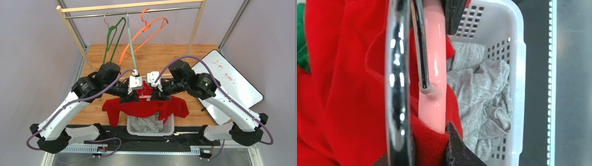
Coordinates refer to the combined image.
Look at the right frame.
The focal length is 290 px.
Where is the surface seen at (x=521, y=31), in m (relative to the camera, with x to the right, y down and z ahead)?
(0.100, -0.067, 0.381)

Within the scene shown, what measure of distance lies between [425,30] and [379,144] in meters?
0.20

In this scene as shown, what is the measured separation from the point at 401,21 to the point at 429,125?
2.15 inches

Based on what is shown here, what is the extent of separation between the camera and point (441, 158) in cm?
10.7

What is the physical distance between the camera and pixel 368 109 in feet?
1.01

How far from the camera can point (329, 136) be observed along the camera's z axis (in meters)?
0.30

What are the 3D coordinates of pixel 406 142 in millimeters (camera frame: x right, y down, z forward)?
(-9, 14, 70)

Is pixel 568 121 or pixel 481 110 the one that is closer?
pixel 481 110

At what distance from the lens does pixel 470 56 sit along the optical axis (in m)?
0.39

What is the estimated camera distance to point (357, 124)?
300 mm

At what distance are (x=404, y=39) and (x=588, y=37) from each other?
1.610 ft

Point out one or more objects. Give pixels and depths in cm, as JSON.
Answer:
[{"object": "white basket", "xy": [517, 77], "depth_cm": 36.9}, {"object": "metal hook", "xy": [399, 63], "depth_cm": 6.8}]

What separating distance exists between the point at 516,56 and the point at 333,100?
0.745 feet

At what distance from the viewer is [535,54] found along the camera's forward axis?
1.565 feet

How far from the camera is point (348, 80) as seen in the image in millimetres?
309

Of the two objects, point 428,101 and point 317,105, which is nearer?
point 428,101

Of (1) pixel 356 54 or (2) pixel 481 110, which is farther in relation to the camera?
(2) pixel 481 110

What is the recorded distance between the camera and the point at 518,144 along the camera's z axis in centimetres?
35.5
